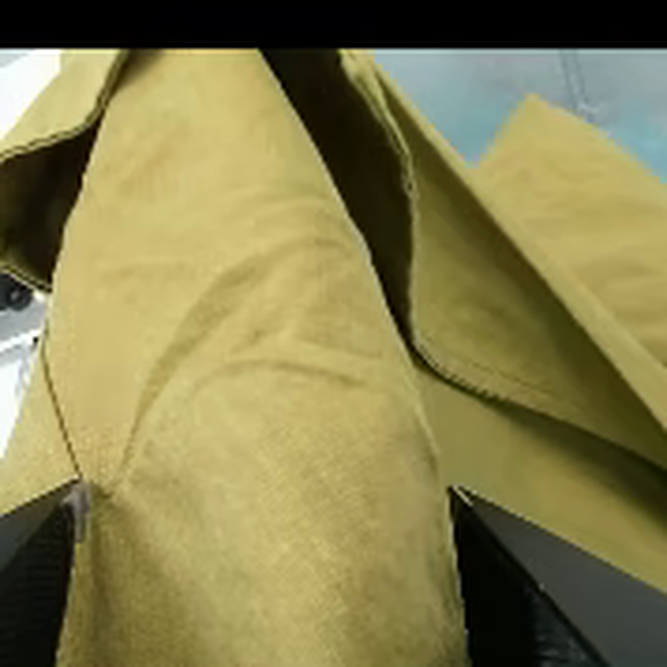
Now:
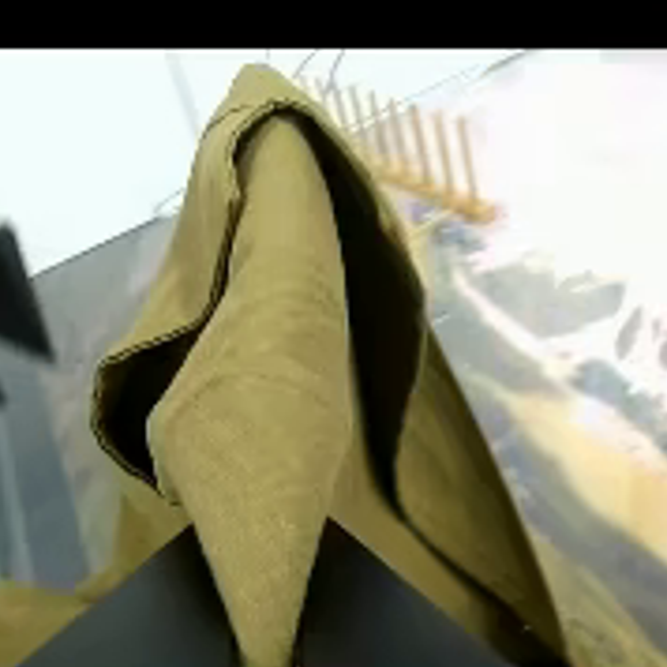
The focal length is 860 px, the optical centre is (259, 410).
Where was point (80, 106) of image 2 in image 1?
out of view
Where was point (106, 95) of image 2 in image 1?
out of view
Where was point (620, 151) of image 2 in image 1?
out of view
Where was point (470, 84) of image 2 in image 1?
out of view
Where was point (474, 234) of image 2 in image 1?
out of view
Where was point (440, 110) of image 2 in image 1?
out of view
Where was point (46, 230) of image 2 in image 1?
out of view
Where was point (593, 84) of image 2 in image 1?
out of view
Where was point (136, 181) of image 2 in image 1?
out of view
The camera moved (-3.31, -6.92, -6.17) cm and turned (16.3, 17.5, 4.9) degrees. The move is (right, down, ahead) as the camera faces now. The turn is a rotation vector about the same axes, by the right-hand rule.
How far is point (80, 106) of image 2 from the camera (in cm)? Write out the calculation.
Same point in image 1: out of view, so can't triangulate
Depth by eye ≈ 102.8 cm
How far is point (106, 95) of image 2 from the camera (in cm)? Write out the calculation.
Same point in image 1: out of view, so can't triangulate
Depth by eye ≈ 103.5 cm
